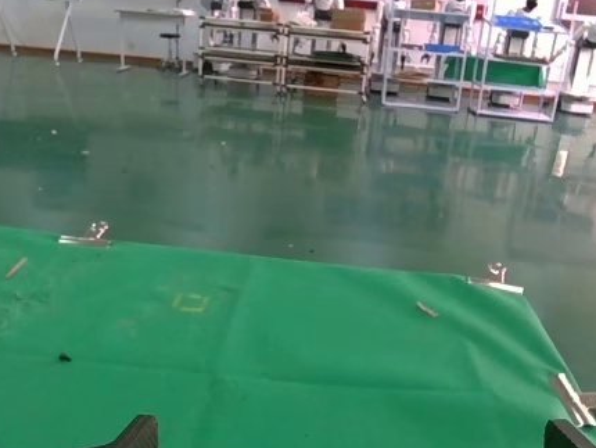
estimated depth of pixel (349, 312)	66 centimeters
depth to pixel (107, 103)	497 centimeters
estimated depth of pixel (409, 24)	583 centimeters
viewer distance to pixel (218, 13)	621 centimeters
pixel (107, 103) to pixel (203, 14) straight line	197 centimeters
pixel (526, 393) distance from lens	54 centimeters
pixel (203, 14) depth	627 centimeters
